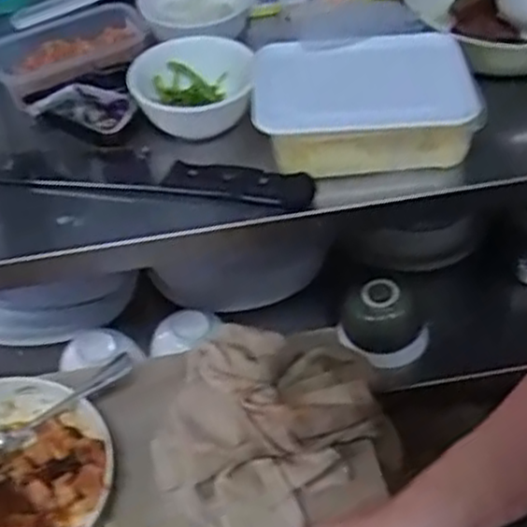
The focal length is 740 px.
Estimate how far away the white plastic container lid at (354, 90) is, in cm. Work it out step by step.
Edges: (252, 89), (475, 81)
Physical size: about 19.4 cm
Size in pixels = sqrt((475 - 252)^2 + (89 - 81)^2) = 223 px
Depth = focal length * physical size / size in pixels = 740 * 19.4 / 223 = 64.4 cm
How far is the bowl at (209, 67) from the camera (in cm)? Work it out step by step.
Edges: (126, 84), (251, 84)
Physical size: about 11.6 cm
Size in pixels = 251 - 126 = 125 px
Depth = focal length * physical size / size in pixels = 740 * 11.6 / 125 = 68.7 cm
